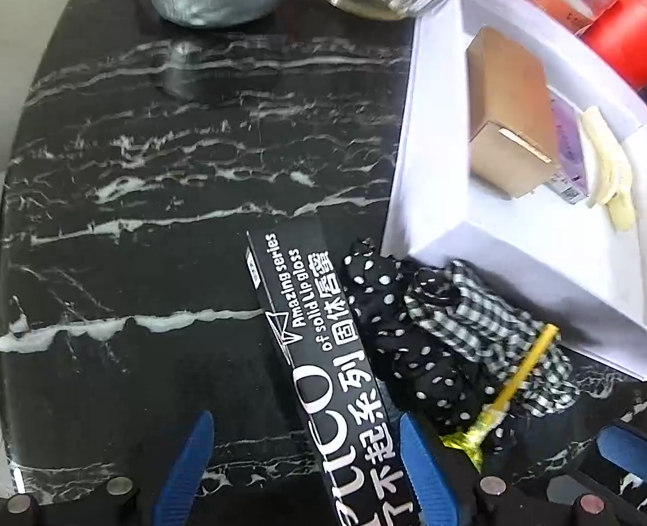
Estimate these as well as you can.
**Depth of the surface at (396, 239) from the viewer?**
Somewhere near 14.5 cm.

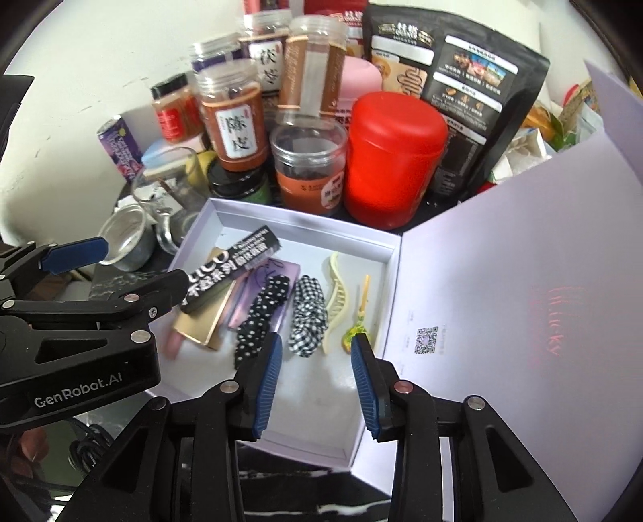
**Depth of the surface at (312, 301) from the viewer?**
Somewhere near 22.5 cm.

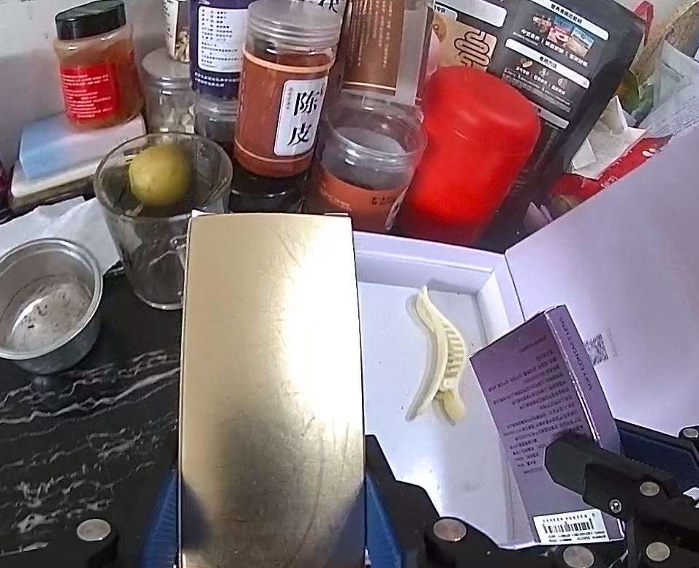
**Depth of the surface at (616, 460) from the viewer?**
Somewhere near 12.0 cm.

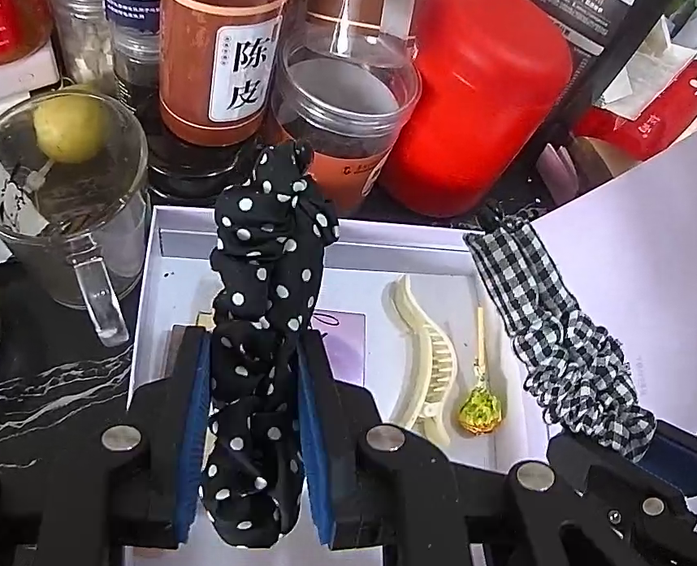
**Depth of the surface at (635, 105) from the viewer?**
Somewhere near 33.8 cm.

